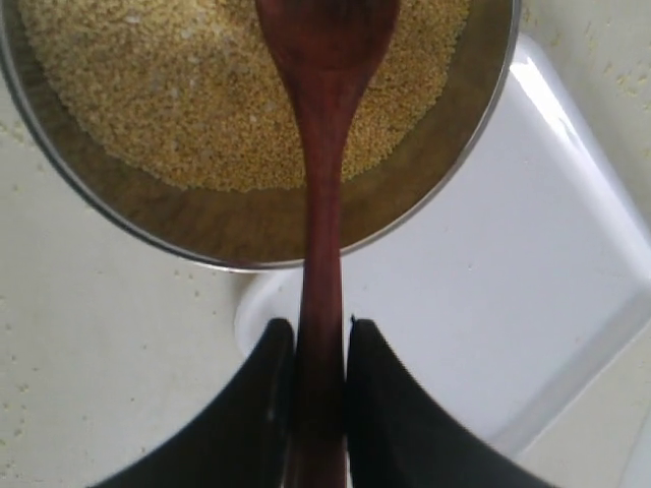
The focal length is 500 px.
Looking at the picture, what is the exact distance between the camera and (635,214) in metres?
0.303

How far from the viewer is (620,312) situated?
0.348 m

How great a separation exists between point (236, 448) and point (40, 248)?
0.524 feet

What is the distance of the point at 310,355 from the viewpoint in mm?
102

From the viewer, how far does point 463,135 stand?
6.52 inches

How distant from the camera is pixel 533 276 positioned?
0.983 feet

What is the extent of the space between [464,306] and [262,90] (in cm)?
18.5

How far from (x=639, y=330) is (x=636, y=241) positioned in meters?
0.076

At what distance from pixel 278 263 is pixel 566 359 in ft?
0.907

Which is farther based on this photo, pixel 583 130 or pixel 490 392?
pixel 490 392

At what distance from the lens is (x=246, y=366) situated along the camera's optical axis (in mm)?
93

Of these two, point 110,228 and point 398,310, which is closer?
point 110,228

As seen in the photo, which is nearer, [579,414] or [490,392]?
[490,392]

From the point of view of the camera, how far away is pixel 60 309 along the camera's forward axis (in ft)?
0.676

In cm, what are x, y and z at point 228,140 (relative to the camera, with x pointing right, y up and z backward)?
(-3.2, 2.8, -16.9)

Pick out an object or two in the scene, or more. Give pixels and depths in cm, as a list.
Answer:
- wooden spoon (323,183): 11.8 cm

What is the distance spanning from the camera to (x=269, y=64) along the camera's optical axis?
6.31 inches

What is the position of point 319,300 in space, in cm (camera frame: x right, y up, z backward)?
(-0.1, -1.6, -10.7)
